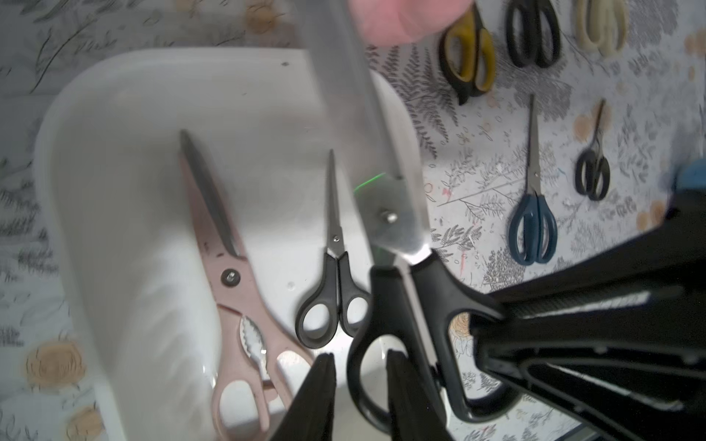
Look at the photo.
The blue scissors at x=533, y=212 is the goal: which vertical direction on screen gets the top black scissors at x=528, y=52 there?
down

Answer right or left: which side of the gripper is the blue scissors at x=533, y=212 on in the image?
right

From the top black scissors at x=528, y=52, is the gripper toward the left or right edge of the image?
left

